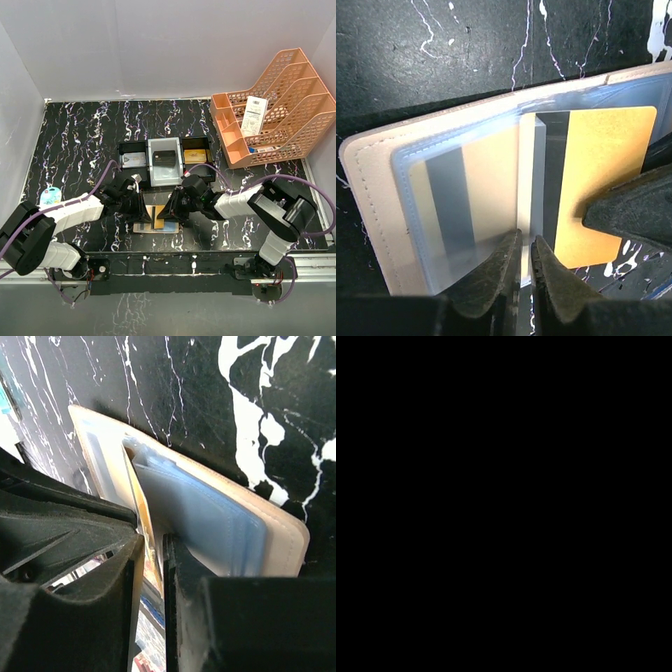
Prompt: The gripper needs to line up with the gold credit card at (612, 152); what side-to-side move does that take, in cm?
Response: Around 3.5 centimetres to the right.

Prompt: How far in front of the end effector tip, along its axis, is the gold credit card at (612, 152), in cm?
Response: Around 1.8 centimetres forward.

